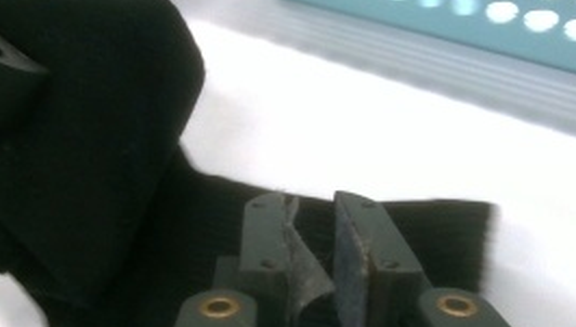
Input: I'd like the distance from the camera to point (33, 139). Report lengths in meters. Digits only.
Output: 0.123
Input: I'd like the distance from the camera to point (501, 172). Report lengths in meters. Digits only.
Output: 0.182
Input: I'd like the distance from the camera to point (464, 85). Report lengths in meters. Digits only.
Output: 0.210
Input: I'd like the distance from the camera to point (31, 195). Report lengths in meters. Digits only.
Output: 0.126
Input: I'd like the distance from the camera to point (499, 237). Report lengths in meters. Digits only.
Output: 0.167
